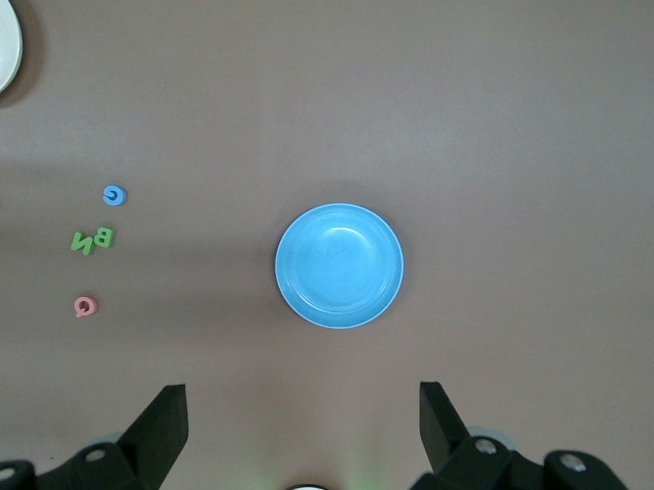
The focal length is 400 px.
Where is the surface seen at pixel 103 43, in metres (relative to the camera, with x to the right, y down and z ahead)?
(-0.339, -0.306, 0.589)

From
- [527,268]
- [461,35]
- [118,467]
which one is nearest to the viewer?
[118,467]

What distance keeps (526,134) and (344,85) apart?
0.288m

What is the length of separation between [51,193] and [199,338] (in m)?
0.330

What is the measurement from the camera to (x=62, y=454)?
2.275 ft

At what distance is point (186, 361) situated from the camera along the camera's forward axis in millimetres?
664

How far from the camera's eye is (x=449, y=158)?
60.9 centimetres

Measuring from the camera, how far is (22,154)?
61.5 centimetres

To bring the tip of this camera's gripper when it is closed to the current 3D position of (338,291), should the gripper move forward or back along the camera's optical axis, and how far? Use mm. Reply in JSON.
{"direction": "forward", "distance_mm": 475}

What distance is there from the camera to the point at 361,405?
0.673m

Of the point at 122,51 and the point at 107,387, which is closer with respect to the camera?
the point at 122,51

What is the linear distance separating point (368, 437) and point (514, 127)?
563 mm

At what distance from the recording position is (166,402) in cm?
13.3

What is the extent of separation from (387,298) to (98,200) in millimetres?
484

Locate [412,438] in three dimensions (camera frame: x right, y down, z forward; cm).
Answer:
(14.4, 33.3, 68.1)

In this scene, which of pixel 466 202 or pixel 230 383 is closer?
pixel 466 202

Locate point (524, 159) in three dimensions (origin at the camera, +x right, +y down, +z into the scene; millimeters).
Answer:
(302, -134, 607)

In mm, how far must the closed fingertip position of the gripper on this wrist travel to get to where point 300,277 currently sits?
473

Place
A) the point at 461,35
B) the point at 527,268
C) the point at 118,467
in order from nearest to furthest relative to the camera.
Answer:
the point at 118,467, the point at 461,35, the point at 527,268

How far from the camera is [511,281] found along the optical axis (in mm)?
637

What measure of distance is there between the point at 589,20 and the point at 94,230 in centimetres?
82.1

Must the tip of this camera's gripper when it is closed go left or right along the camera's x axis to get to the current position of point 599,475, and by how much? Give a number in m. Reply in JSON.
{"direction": "right", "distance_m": 0.073}

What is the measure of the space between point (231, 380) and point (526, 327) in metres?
0.501

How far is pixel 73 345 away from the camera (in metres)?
0.662

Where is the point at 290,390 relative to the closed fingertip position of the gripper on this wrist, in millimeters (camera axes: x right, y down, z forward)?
(-55, 185, 506)

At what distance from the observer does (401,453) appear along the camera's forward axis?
0.686m
